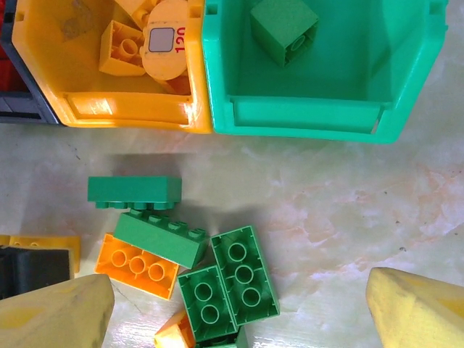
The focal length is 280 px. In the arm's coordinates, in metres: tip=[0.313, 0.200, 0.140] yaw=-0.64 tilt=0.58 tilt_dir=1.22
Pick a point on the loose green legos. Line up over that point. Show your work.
Loose green legos: pixel (247, 271)
Spot straight below the gripper: (269, 240)
Offset right in the image ≈ -0.016 m
Offset up in the image ≈ -0.021 m
Image right, in the arm's axes = (cos(yaw), sin(yaw)) = (cos(-0.64), sin(-0.64)) = (0.802, -0.597)
Image up, in the arm's axes = (-sin(yaw), cos(yaw)) = (0.597, 0.802)
Move = offset right × image right + offset up × image up = -0.016 × (0.802, -0.597) + (-0.021) × (0.597, 0.802) = (-0.025, -0.007) m
Goal = tip + move = (0.313, 0.200) + (-0.025, -0.007) = (0.288, 0.193) m
Distance to move = √((-0.025)² + (-0.007)²) = 0.026 m
Lined up before moving (within 0.02 m)? 0.026 ≥ 0.02, so no
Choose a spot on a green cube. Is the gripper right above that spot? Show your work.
Green cube: pixel (284, 30)
Spot straight below the gripper: (269, 240)
Offset right in the image ≈ 0.019 m
Offset up in the image ≈ 0.144 m
Image right, in the arm's axes = (cos(yaw), sin(yaw)) = (cos(-0.64), sin(-0.64)) = (0.802, -0.597)
Image up, in the arm's axes = (-sin(yaw), cos(yaw)) = (0.597, 0.802)
Move = offset right × image right + offset up × image up = 0.019 × (0.802, -0.597) + 0.144 × (0.597, 0.802) = (0.101, 0.104) m
Goal = tip + move = (0.313, 0.200) + (0.101, 0.104) = (0.414, 0.304) m
Distance to move = √(0.101² + 0.104²) = 0.145 m
Lined up (within 0.02 m)? 0.145 ≥ 0.02, so no
